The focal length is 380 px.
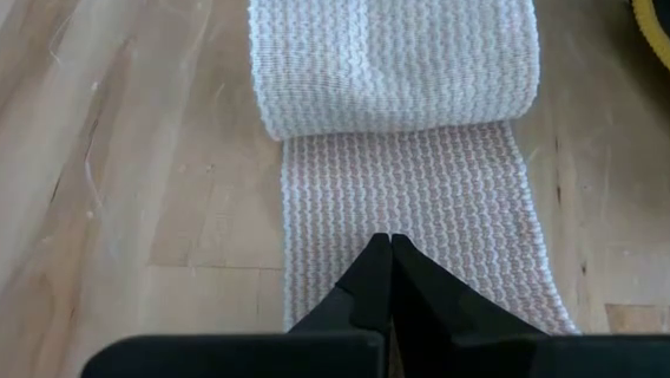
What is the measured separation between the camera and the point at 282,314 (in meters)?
0.102

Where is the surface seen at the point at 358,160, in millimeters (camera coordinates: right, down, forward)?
(7, -9, 117)

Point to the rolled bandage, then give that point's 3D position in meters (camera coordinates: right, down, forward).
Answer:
(392,62), at (0.015, -0.033, 0.100)

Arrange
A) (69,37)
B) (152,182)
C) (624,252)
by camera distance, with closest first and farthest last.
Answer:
(624,252) < (152,182) < (69,37)

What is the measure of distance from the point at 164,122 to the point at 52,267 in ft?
0.174

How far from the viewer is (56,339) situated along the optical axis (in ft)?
0.345

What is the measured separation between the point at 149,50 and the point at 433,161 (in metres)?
0.108

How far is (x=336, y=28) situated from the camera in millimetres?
101

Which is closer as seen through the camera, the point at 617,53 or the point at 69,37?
the point at 617,53

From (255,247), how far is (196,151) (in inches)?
1.48

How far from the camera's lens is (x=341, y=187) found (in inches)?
4.48

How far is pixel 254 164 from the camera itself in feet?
0.388

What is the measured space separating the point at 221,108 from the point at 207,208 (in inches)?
1.37

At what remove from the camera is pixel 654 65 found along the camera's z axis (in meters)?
0.122

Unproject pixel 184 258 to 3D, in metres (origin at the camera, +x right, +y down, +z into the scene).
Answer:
(-0.042, 0.019, 0.110)

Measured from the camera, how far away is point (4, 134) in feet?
0.431

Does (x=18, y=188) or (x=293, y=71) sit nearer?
(x=293, y=71)

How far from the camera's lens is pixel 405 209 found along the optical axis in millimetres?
109
